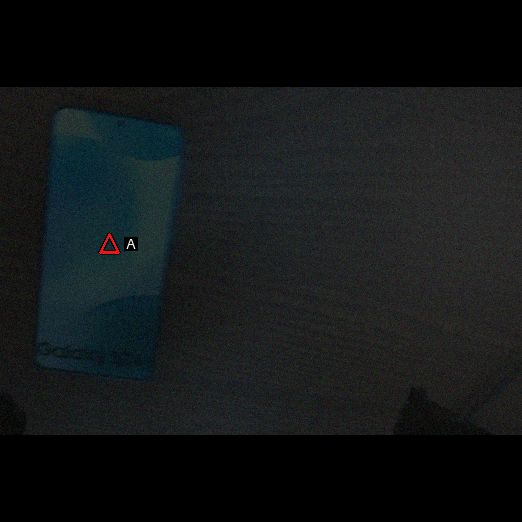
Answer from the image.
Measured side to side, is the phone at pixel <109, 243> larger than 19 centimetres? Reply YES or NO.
NO

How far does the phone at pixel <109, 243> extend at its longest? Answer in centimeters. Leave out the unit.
15.6

